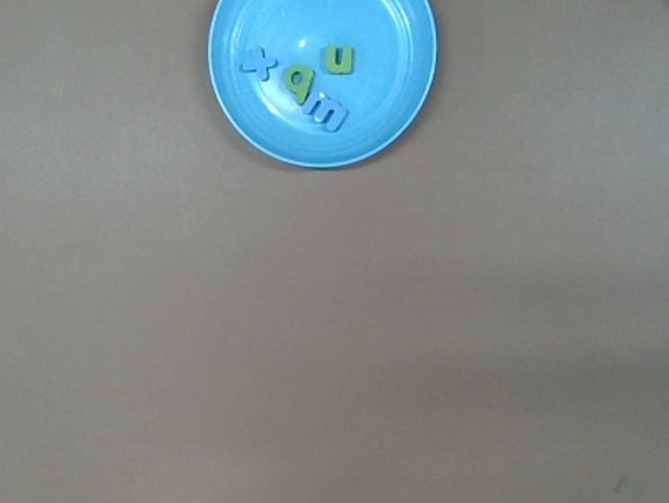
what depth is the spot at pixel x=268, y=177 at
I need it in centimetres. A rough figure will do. 61 cm
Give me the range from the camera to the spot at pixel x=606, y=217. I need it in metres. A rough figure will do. 0.62 m
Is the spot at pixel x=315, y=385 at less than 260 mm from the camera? No
